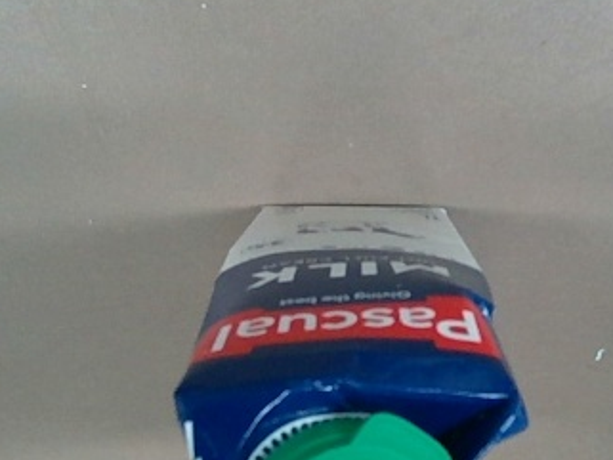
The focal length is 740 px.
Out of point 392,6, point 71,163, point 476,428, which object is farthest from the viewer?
point 71,163

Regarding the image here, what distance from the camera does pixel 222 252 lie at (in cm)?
31.4

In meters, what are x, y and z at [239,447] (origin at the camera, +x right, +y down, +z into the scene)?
(-0.010, 0.033, 0.113)

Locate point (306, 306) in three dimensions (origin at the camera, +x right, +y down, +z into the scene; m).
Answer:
(0.000, 0.015, 0.142)

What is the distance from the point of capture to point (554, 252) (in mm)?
309

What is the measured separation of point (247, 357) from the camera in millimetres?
122

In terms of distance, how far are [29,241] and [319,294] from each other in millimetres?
203

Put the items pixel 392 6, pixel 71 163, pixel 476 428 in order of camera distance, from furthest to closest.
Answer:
pixel 71 163, pixel 392 6, pixel 476 428

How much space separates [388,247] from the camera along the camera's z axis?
0.20 meters

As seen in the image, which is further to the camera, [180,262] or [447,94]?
[180,262]

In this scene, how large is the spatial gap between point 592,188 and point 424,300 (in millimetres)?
188

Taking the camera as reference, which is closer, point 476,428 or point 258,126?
point 476,428

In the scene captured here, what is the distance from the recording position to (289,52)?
0.962 feet

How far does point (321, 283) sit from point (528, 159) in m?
0.17

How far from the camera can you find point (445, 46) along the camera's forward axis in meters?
0.29

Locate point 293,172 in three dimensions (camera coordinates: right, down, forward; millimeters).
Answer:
(-5, -23, 305)

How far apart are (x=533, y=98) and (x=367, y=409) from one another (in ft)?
0.70

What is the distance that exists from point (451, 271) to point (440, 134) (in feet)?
0.45

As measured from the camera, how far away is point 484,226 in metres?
0.31

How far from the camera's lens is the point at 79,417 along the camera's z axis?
1.101ft

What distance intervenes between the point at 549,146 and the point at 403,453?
0.22 meters

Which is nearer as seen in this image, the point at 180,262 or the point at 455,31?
the point at 455,31

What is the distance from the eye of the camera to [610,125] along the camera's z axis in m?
0.29
